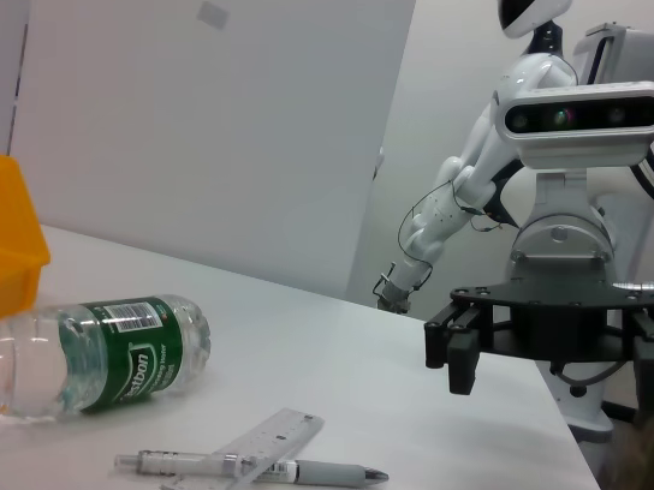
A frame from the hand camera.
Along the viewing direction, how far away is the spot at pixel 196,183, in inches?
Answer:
31.5 inches
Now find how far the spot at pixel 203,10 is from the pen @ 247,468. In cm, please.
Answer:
54.0 centimetres
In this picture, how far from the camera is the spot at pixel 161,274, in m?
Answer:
0.722 metres
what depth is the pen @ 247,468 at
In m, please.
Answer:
0.382 metres
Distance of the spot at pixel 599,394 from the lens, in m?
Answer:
2.109 metres
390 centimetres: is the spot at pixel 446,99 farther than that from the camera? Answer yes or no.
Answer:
No
